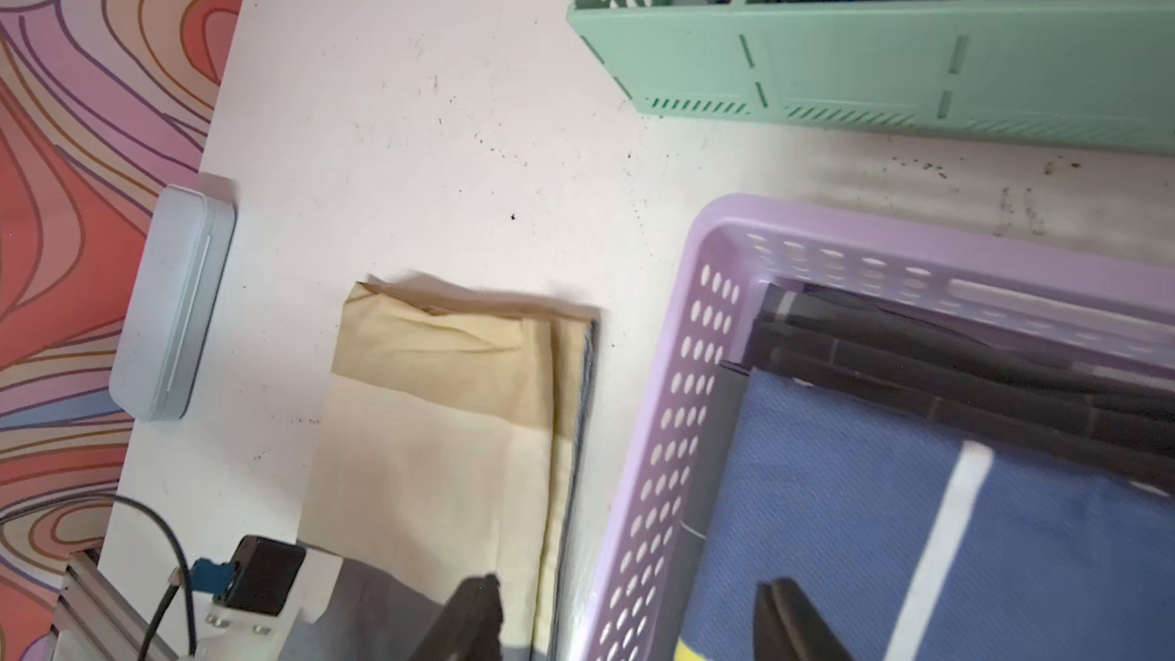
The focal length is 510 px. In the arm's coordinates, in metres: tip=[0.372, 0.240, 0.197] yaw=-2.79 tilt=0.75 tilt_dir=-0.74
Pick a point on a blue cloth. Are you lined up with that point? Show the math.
Blue cloth: pixel (1121, 646)
Spot straight below the gripper: (756, 518)
Error right in the picture ≈ 0.101 m
Error up in the picture ≈ -0.024 m
Picture right, in the arm's axes = (cos(yaw), sin(yaw)) = (cos(-2.79), sin(-2.79)) = (-0.939, -0.344)
Picture up, in the arm's axes = (-sin(yaw), cos(yaw)) = (0.344, -0.939)
Move = error right * picture right + error up * picture up = 0.101 * (-0.939, -0.344) + (-0.024) * (0.344, -0.939) = (-0.103, -0.012) m
New position = tip + move = (0.372, 0.240) + (-0.103, -0.012) = (0.269, 0.228) m
Distance to move = sqrt((-0.103)^2 + (-0.012)^2) = 0.104 m
Lined up (within 0.02 m)? 0.104 >= 0.02, so no
